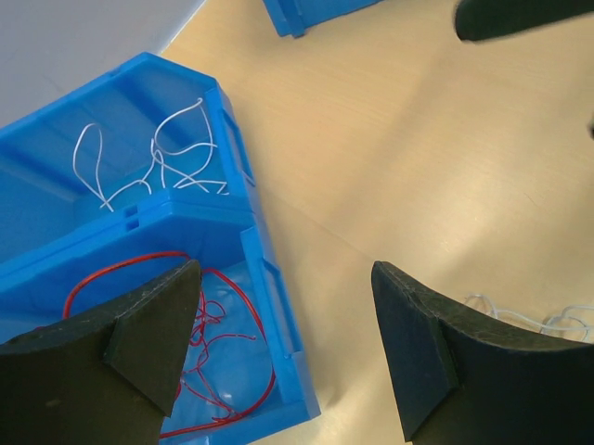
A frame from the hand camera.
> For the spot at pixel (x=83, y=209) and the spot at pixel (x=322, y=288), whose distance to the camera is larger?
spot at pixel (x=83, y=209)
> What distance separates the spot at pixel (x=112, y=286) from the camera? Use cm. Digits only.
30.1
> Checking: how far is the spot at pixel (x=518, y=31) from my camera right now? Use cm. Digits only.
11.7
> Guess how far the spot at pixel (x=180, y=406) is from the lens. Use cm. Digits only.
29.9
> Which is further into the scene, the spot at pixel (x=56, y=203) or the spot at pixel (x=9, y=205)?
spot at pixel (x=56, y=203)
